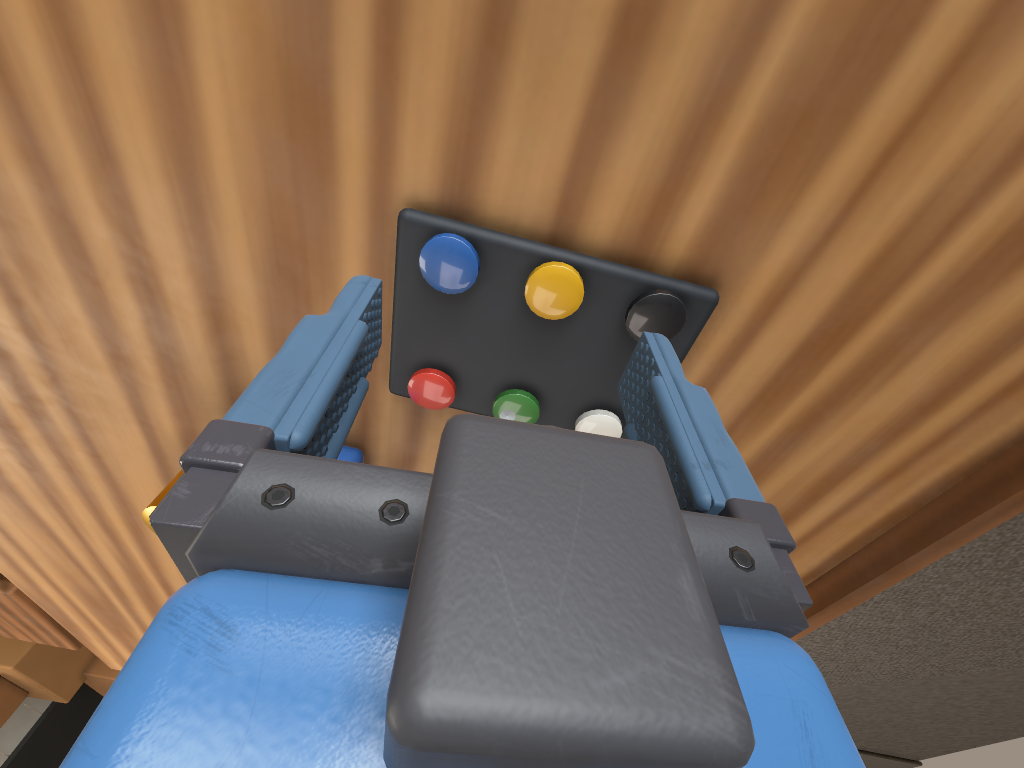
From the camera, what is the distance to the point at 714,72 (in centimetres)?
17.5

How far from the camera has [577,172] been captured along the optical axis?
0.204 m

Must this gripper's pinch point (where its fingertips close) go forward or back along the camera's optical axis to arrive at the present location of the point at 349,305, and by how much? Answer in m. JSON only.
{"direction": "back", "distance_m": 0.031}

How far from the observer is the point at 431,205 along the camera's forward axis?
0.220 m

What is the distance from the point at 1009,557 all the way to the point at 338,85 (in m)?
2.649

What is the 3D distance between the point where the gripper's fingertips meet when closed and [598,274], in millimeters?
90

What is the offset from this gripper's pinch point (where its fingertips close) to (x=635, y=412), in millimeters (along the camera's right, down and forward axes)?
(44, 28, -11)

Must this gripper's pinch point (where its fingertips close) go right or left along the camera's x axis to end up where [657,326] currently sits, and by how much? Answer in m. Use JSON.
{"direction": "right", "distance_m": 0.080}

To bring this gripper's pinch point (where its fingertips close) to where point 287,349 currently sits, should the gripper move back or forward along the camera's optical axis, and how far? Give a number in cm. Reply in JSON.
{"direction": "back", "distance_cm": 5.2}

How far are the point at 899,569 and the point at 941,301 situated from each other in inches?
9.40

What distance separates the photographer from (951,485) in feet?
1.011

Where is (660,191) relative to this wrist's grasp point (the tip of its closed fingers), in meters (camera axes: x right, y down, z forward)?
(0.074, -0.077, 0.048)

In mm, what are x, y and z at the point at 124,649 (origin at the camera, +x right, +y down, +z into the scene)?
(-710, 486, 762)

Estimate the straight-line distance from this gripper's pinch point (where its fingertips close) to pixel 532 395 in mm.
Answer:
122

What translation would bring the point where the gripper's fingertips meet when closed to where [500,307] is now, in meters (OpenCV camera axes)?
(-0.006, -0.027, 0.083)

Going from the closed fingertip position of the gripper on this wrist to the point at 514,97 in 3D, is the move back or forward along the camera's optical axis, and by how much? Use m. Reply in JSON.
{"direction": "forward", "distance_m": 0.030}

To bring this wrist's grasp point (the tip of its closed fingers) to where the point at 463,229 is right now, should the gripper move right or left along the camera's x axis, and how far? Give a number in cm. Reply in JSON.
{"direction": "left", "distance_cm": 2.4}

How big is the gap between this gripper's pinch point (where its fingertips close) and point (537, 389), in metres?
0.121

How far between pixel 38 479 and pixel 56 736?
4.029 m

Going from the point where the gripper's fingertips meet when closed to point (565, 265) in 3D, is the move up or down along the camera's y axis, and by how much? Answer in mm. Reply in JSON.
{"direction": "up", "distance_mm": 44}
